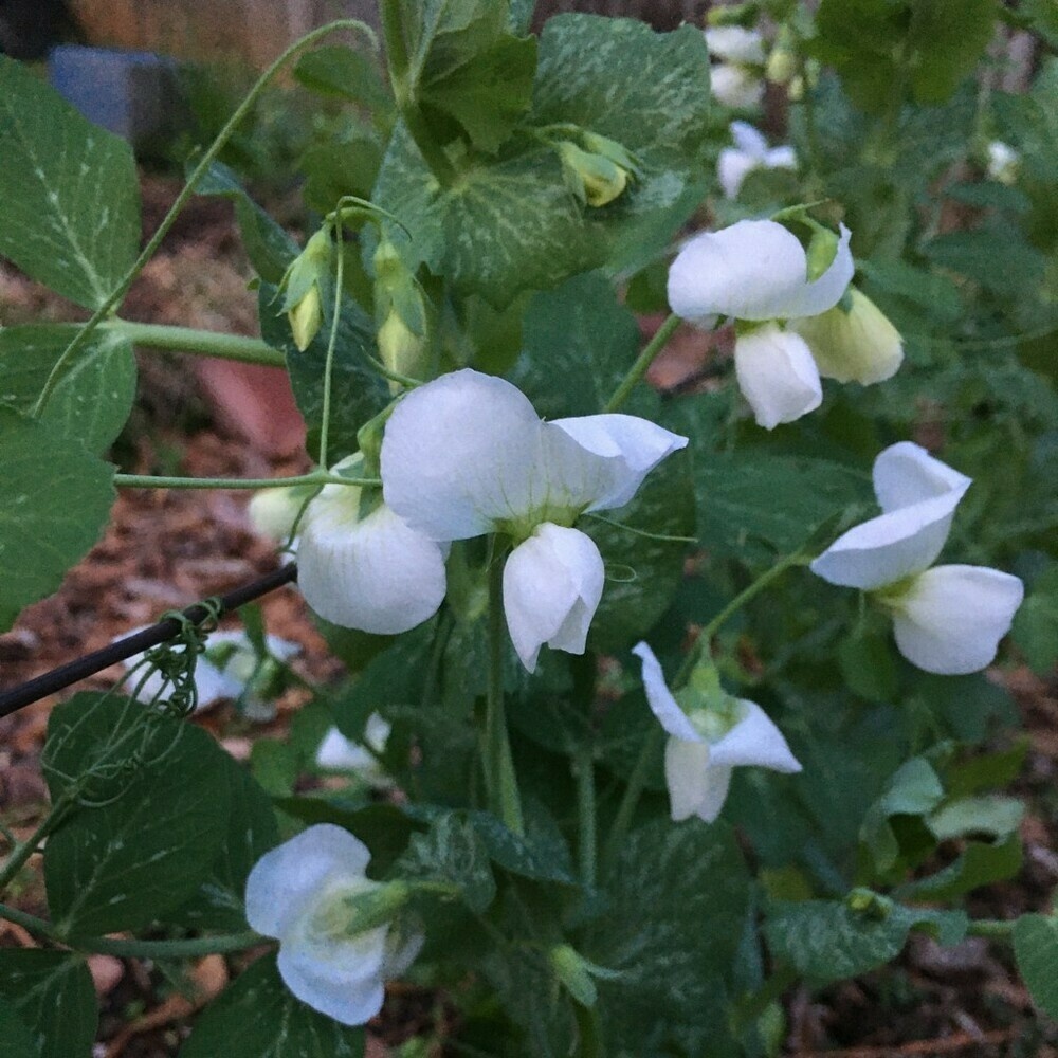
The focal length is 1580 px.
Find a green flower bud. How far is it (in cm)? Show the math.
Position in the image: (853, 341)
Endpoints: (791, 320), (903, 361)
Size in pixels = √((903 - 791)² + (361 - 320)²) = 119 px
Actual size ≈ 2.2 cm
Distance from the camera = focal length × actual size / size in pixels = 1580 × 2.2 / 119 = 29.2 cm
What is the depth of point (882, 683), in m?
0.428
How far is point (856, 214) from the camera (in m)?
0.427
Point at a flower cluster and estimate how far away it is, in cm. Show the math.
Position in the image: (479, 493)
Endpoints: (302, 569), (686, 442)
Size in pixels = √((686 - 302)² + (569 - 442)²) = 404 px
Actual size ≈ 6.1 cm
Distance from the camera = focal length × actual size / size in pixels = 1580 × 6.1 / 404 = 23.9 cm
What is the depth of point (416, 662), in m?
0.351
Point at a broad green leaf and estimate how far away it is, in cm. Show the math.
Position in the image: (129, 813)
Endpoints: (121, 929), (140, 703)
Size in pixels = √((140 - 121)² + (929 - 703)²) = 227 px
Actual size ≈ 4.1 cm
Distance from the camera = focal length × actual size / size in pixels = 1580 × 4.1 / 227 = 28.5 cm
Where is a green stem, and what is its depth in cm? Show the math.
Position in the image: (182, 202)
Endpoints: (33, 415), (344, 18)
Size in pixels = √((344 - 33)² + (415 - 18)²) = 504 px
Actual size ≈ 8.5 cm
Distance from the camera = focal length × actual size / size in pixels = 1580 × 8.5 / 504 = 26.6 cm
